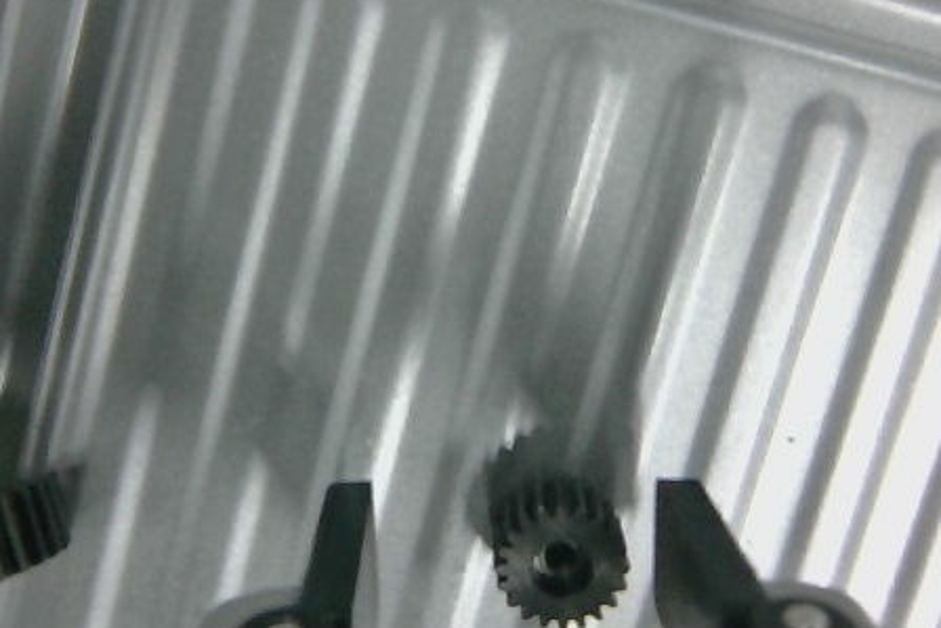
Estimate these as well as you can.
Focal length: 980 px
the gear at [559, 555], width
0.020 metres
camera to the tray distance pls
A) 0.160 metres
B) 0.232 metres
C) 0.110 metres
D) 0.337 metres
A
What's the distance to the gear at [559, 555] from the camera position?
A) 0.274 metres
B) 0.469 metres
C) 0.160 metres
D) 0.805 metres
C
